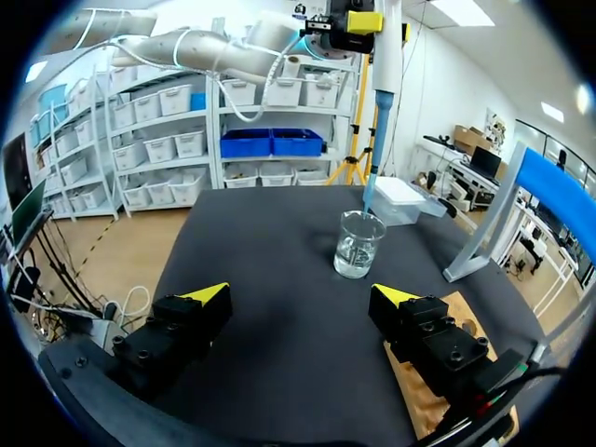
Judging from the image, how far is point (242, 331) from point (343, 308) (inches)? 5.1 inches
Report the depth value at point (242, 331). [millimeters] 198 millimeters
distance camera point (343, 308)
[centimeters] 23.5 centimeters
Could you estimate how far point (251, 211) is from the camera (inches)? 16.4 inches
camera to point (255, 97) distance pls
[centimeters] 139.7 centimeters
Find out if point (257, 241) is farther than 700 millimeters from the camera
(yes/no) No
